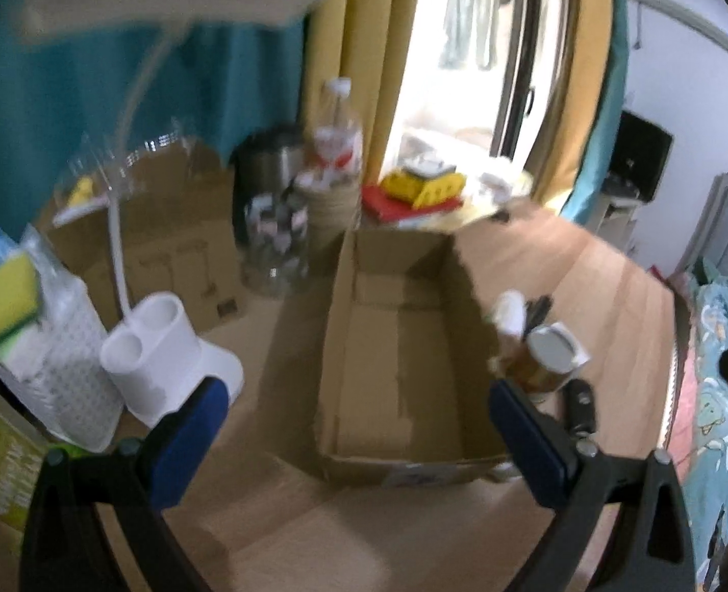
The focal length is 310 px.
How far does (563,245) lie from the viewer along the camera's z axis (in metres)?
0.51

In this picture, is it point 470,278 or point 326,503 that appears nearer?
point 326,503

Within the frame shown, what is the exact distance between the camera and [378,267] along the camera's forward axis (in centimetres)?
37.8

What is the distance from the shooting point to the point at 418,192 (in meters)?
0.46

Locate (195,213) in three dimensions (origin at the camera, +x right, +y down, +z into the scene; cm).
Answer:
(-13.6, -6.7, 22.1)

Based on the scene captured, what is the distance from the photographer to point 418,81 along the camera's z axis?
70.19 inches

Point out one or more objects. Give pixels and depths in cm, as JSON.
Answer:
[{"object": "white desk lamp", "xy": [165, 350], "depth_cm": 20.8}, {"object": "cardboard box", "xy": [400, 350], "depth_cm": 30.4}]

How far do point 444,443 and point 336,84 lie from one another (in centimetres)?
40.8

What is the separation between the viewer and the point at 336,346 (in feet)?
0.85

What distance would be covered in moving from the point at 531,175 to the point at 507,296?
0.99 metres

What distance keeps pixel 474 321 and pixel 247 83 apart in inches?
13.96

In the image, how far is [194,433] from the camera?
0.252 ft

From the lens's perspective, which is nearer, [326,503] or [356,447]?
[326,503]

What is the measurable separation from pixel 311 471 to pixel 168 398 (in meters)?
0.13

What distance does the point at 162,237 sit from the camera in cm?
21.7

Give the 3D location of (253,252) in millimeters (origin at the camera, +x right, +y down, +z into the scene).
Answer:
(-117, -46, 316)

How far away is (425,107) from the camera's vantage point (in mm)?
2072
